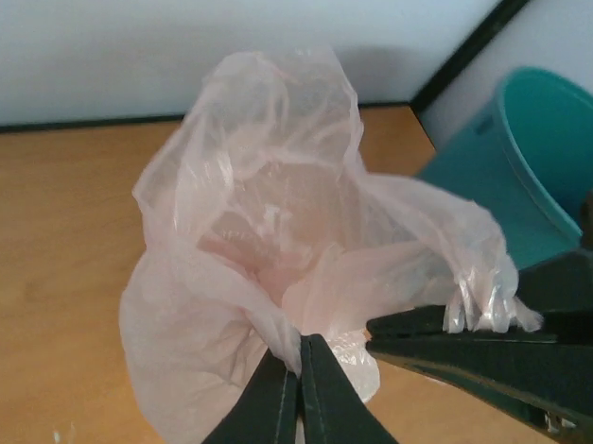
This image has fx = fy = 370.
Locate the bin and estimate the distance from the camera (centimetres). 524,174, 32 centimetres
